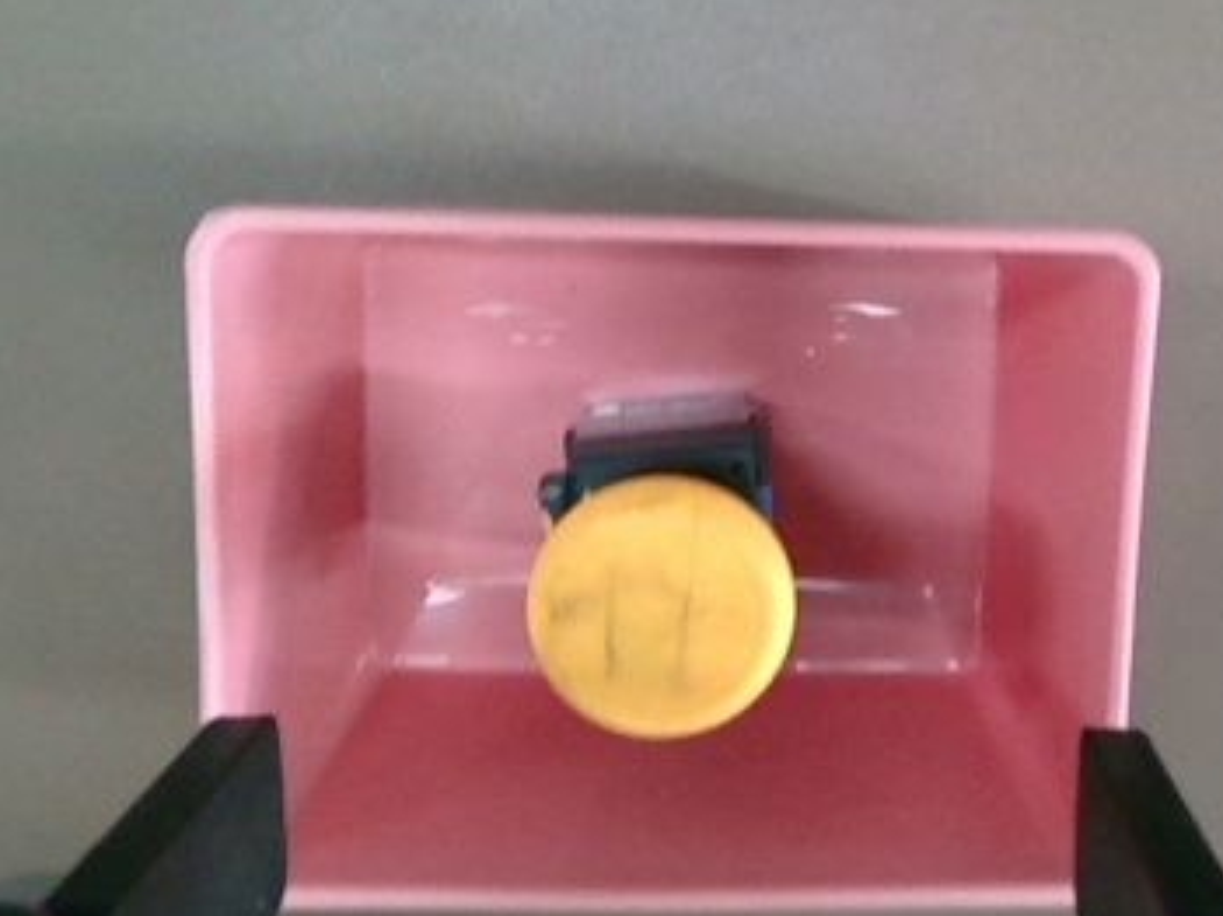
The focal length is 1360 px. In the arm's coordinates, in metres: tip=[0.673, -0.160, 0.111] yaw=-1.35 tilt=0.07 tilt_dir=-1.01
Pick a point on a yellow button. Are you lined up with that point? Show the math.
Yellow button: pixel (665, 610)
Spot straight below the gripper: (690, 665)
Error right in the image ≈ -0.004 m
Error up in the image ≈ 0.008 m
Image right, in the arm's axes = (cos(yaw), sin(yaw)) = (cos(-1.35), sin(-1.35)) = (0.219, -0.976)
Image up, in the arm's axes = (-sin(yaw), cos(yaw)) = (0.976, 0.219)
Move = error right × image right + error up × image up = -0.004 × (0.219, -0.976) + 0.008 × (0.976, 0.219) = (0.007, 0.006) m
Target = tip + move = (0.673, -0.160) + (0.007, 0.006) = (0.680, -0.154) m
Distance to move = √(0.007² + 0.006²) = 0.009 m
Lined up (within 0.02 m)? 0.009 < 0.02, so yes
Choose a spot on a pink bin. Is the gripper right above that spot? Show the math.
Pink bin: pixel (249, 470)
Spot straight below the gripper: (690, 665)
Error right in the image ≈ -0.068 m
Error up in the image ≈ 0.025 m
Image right, in the arm's axes = (cos(yaw), sin(yaw)) = (cos(-1.35), sin(-1.35)) = (0.219, -0.976)
Image up, in the arm's axes = (-sin(yaw), cos(yaw)) = (0.976, 0.219)
Move = error right × image right + error up × image up = -0.068 × (0.219, -0.976) + 0.025 × (0.976, 0.219) = (0.010, 0.072) m
Target = tip + move = (0.673, -0.160) + (0.010, 0.072) = (0.683, -0.088) m
Distance to move = √(0.010² + 0.072²) = 0.073 m
Lined up (within 0.02 m)? 0.073 ≥ 0.02, so no
